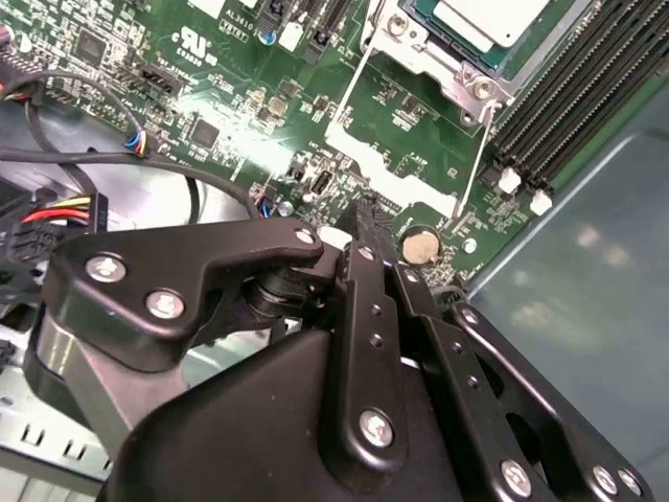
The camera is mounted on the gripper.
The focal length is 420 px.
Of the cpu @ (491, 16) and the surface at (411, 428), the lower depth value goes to the surface at (411, 428).
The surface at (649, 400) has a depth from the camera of 15 centimeters.
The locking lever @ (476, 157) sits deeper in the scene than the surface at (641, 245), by 4 centimeters.
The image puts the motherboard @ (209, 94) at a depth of 19 centimeters.
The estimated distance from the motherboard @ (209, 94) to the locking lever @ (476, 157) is 13 centimeters.
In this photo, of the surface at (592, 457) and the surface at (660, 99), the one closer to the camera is the surface at (592, 457).
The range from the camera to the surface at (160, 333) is 7 centimeters.
